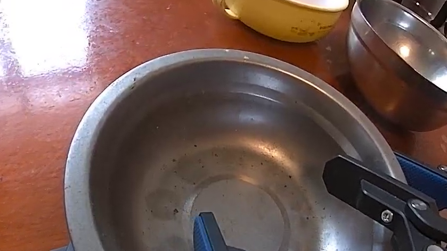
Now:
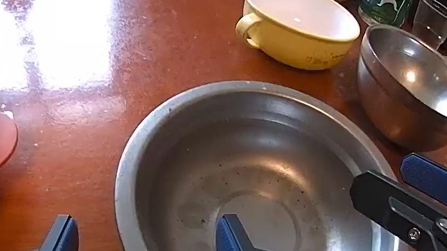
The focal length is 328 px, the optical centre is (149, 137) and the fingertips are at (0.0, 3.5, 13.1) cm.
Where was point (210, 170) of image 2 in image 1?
[184, 152]
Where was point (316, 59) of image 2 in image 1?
[301, 30]
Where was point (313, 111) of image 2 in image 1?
[300, 83]
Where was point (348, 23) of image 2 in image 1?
out of view
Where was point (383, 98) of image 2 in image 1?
[378, 72]
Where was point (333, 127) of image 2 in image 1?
[324, 102]
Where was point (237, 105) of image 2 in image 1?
[214, 76]
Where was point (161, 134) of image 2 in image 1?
[124, 108]
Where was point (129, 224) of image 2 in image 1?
[81, 217]
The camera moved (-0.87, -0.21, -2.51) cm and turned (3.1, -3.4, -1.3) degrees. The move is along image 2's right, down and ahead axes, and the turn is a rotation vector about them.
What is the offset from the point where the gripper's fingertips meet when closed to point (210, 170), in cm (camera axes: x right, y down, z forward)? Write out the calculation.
Same point in image 1: (184, 152)
Lens distortion: small
With the camera's turn undone = (184, 152) rotated by (-3.1, 3.4, 1.3) degrees = (203, 171)
Disparity in x = 203 − 210 = -7 px, too small to triangulate
Depth ≈ 18.5 cm
Right of the camera = (x − centre x) × depth ÷ focal length = (210 − 149) × 18.5 ÷ 328 = 3.4 cm
Down from the camera = (y − centre y) × depth ÷ focal length = (170 − 137) × 18.5 ÷ 328 = 1.9 cm
Offset = (right, down, depth) − fingertips = (3.4, 1.9, 18.5) − (0.0, 3.5, 13.1) = (3.4, -1.6, 5.4) cm
Between the fingers? no
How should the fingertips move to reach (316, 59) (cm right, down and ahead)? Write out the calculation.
Same point in image 1: (301, 30)
Lens distortion: too large to triangulate
Depth ≈ 24.0 cm
Right of the camera ≈ 13.7 cm
Down from the camera ≈ -6.5 cm
Offset = (right, down, depth) − fingertips = (13.7, -6.5, 24.0) − (0.0, 3.5, 13.1) = (13.7, -10.0, 10.9) cm
Between the fingers? no
